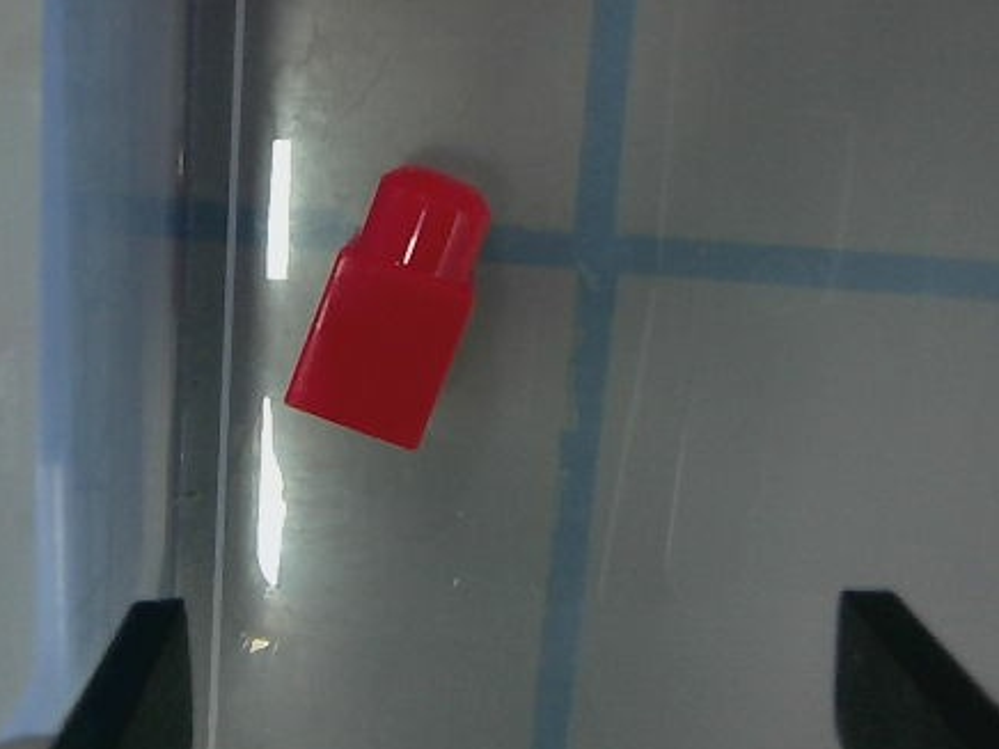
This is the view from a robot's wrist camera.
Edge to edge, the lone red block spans 31 mm.
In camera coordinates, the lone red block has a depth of 225 mm.
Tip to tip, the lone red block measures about 59 mm.
